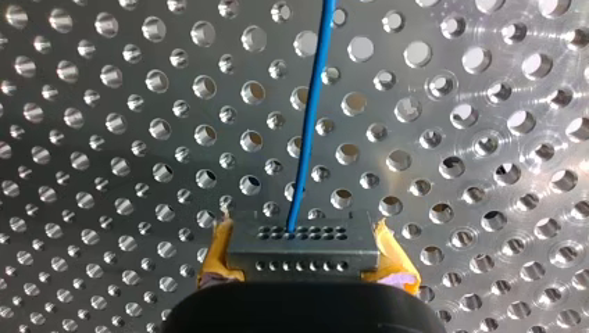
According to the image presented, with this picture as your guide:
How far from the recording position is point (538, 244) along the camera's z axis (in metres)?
0.168

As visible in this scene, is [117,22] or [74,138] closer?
[117,22]

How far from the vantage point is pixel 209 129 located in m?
0.179

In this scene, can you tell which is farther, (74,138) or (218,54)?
(74,138)

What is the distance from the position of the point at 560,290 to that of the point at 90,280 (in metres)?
0.221

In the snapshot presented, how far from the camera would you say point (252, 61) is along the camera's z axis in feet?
0.528

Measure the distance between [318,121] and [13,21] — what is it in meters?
0.133

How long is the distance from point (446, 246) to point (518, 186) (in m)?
0.037

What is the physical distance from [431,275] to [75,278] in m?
0.178

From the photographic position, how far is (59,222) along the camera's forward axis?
0.681 feet

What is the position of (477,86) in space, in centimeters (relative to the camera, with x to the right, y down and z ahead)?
(6.5, -3.3, 15.0)

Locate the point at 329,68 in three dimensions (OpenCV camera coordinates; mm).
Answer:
(13, -42, 160)

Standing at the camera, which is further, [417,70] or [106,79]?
[106,79]

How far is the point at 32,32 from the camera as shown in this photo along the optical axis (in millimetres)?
172

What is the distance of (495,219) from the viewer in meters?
0.168

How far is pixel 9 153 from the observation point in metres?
0.198

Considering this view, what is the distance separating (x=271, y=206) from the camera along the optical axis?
7.24 inches

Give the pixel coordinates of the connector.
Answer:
(304, 239)
